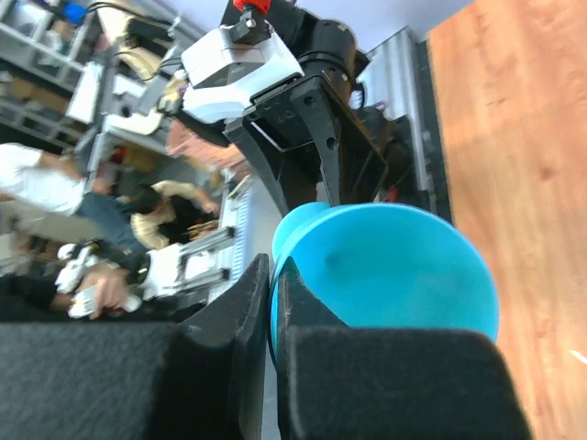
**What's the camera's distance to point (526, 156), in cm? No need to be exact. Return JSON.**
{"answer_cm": 44}

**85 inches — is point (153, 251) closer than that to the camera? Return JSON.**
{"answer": true}

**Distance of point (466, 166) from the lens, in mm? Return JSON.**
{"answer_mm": 501}

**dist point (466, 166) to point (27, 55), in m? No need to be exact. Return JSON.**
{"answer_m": 4.51}

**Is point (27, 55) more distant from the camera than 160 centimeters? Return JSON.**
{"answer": true}

